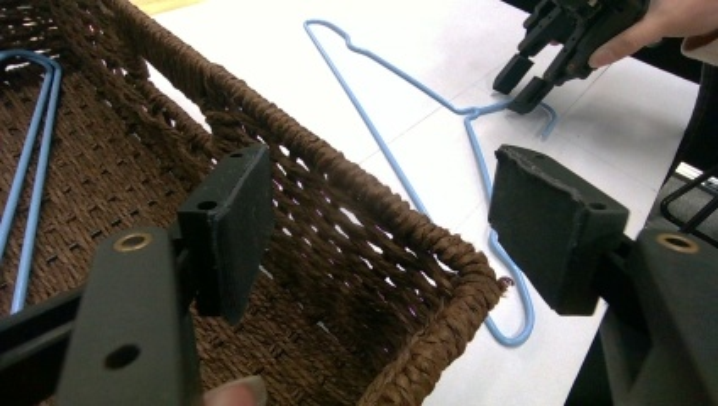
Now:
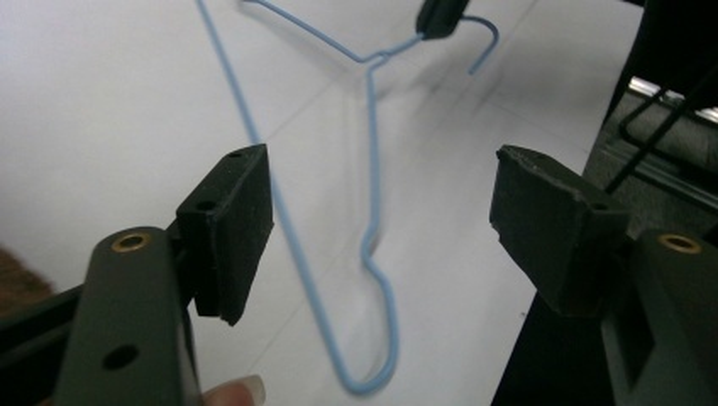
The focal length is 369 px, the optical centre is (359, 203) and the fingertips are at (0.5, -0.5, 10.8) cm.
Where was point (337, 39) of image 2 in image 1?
[441, 93]
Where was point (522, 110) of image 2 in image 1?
[599, 151]
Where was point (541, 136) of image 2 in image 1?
[615, 174]
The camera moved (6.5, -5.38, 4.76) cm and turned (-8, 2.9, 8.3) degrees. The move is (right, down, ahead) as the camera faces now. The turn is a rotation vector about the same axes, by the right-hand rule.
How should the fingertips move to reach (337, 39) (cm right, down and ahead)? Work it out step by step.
In image 1: (441, 93)
Lens distortion: small
Corrected for the turn = (441, 93) rotated by (8, -2.9, -8.3) degrees = (404, 25)
Parallax in x = 404 − 337 = 67 px
Pixels from centre = 404 − 359 = 45 px
Depth = (focal length × move right − pixels from centre × move ahead) ÷ parallax = (369 × 6.5 − 45 × 4.76) ÷ 67 = (2398.5 − 214.2) ÷ 67 = 2184.3 ÷ 67 = 32.6 cm
Right of the camera = (x − centre x) × depth ÷ focal length = (337 − 359) × 32.6 ÷ 369 = -1.9 cm
Down from the camera = (y − centre y) × depth ÷ focal length = (39 − 203) × 32.6 ÷ 369 = -14.5 cm
Offset = (right, down, depth) − fingertips = (-1.9, -14.5, 32.6) − (0.5, -0.5, 10.8) = (-2.4, -14.0, 21.8) cm
Between the fingers? no
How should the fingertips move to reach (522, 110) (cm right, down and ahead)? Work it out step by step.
In image 1: (599, 151)
Lens distortion: small
Corrected for the turn = (599, 151) rotated by (8, -2.9, -8.3) degrees = (568, 66)
Parallax in x = 568 − 522 = 46 px
Pixels from centre = 568 − 359 = 209 px
Depth = (focal length × move right − pixels from centre × move ahead) ÷ parallax = (369 × 6.5 − 209 × 4.76) ÷ 46 = (2398.5 − 994.84) ÷ 46 = 1403.66 ÷ 46 = 30.5 cm
Right of the camera ≈ 13.6 cm
Down from the camera ≈ -7.7 cm
Offset = (right, down, depth) − fingertips = (13.6, -7.7, 30.5) − (0.5, -0.5, 10.8) = (13.1, -7.2, 19.7) cm
Between the fingers? no
